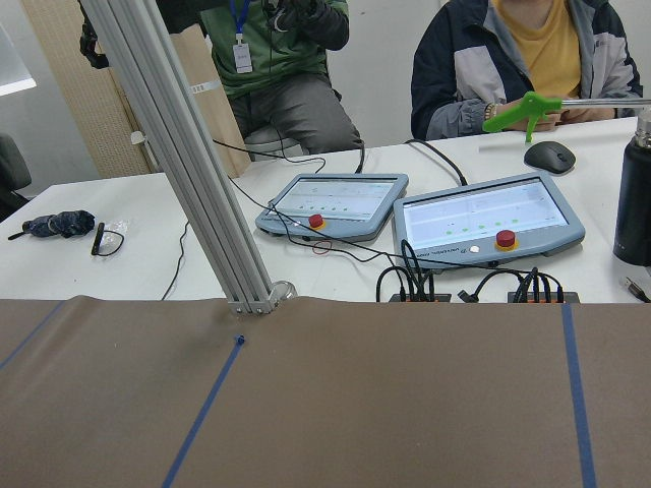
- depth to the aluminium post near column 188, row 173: 0.541 m
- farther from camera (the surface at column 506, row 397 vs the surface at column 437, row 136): The surface at column 437, row 136
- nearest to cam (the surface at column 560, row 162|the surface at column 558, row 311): The surface at column 558, row 311
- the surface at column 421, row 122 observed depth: 1.329 m
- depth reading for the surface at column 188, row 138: 0.513 m
